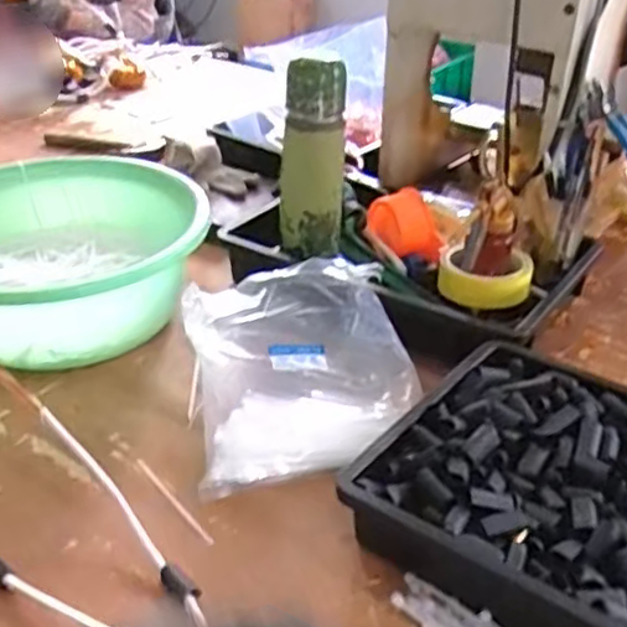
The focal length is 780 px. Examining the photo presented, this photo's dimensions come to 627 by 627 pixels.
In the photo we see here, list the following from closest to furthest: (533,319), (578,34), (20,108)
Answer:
(533,319)
(578,34)
(20,108)

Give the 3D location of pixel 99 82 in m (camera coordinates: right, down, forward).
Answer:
(-0.408, -0.439, 1.507)

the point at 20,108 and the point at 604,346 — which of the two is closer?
the point at 604,346

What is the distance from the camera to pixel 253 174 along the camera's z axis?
3.583 feet

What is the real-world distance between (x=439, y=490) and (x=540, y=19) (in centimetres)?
55.2

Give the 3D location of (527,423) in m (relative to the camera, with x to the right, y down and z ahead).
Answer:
(0.167, 0.086, 0.609)

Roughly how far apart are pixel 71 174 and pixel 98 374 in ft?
0.898

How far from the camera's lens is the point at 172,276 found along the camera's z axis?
750 millimetres

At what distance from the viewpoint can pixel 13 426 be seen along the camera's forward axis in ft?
2.266

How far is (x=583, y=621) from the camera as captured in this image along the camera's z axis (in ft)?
1.515

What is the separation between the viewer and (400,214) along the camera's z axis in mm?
937

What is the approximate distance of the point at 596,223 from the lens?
1.037 metres

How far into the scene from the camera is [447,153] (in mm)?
1189

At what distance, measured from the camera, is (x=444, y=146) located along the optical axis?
1183mm

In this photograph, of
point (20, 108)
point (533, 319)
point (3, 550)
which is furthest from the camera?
point (20, 108)

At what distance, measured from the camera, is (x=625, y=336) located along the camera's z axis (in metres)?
0.828

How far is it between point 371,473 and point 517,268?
338mm

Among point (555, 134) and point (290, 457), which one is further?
point (555, 134)

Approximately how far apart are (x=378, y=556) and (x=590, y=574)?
14.8 centimetres

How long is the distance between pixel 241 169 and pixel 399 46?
0.876 ft

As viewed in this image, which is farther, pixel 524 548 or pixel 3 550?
pixel 3 550

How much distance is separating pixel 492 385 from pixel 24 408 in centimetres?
42.4

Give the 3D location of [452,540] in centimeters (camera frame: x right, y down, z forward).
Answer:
(9.2, 15.0, 50.7)
